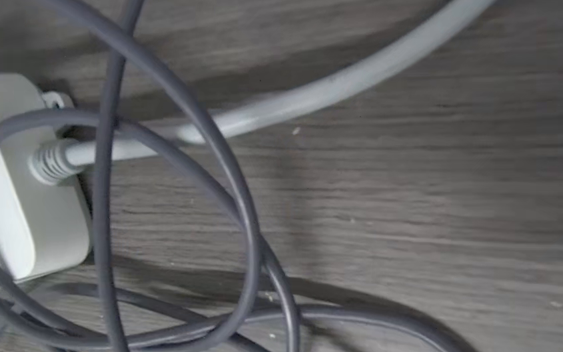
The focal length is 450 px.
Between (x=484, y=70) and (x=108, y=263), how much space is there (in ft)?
0.43

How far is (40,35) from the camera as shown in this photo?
0.20 m

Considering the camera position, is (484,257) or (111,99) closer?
(484,257)

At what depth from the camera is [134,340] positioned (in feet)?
0.60

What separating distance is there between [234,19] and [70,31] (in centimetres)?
7.4

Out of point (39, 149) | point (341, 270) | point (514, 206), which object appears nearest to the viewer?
point (514, 206)

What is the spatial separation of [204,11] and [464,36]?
0.281ft

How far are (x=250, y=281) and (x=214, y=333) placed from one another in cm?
3.1

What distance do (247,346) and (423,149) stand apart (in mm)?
92

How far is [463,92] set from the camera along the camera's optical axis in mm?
130

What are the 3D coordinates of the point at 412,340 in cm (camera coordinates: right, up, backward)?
(4.5, -5.2, -14.3)

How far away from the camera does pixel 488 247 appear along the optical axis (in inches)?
5.11

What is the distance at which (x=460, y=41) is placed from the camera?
0.424 ft

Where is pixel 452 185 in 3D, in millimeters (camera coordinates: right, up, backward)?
(52, -3, -133)

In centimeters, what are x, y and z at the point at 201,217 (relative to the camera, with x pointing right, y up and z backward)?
(-3.0, -1.6, -17.6)

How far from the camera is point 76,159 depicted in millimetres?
179

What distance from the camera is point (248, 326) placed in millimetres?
173

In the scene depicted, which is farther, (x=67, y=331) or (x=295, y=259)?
(x=67, y=331)

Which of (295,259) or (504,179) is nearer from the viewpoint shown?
(504,179)

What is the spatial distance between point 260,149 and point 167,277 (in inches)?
2.66

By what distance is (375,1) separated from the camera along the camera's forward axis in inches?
5.47

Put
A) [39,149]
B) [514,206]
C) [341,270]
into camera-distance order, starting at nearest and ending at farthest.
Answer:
1. [514,206]
2. [341,270]
3. [39,149]

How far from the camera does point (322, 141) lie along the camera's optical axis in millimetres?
151
